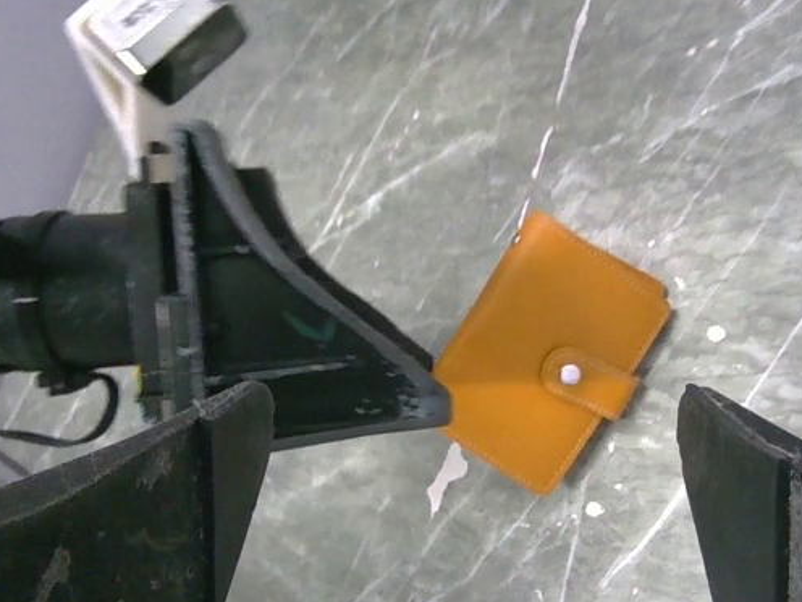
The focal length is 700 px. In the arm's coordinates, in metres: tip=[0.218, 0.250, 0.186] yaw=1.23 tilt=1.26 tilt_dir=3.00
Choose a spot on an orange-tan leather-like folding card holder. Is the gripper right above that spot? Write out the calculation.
Orange-tan leather-like folding card holder: at (569, 313)
Where the gripper would land: (707, 482)
Gap right in the image: about -0.042 m
Gap up in the image: about 0.070 m
Image right, in the arm's axes = (cos(yaw), sin(yaw)) = (cos(1.23), sin(1.23)) = (0.334, 0.942)
Image up, in the arm's axes = (-sin(yaw), cos(yaw)) = (-0.942, 0.334)
Move = gap right * image right + gap up * image up = -0.042 * (0.334, 0.942) + 0.070 * (-0.942, 0.334) = (-0.080, -0.016) m
Goal = tip + move = (0.218, 0.250) + (-0.080, -0.016) = (0.138, 0.234) m
Length of the move = sqrt((-0.080)^2 + (-0.016)^2) = 0.082 m
Lined up (within 0.02 m)? 0.082 >= 0.02, so no
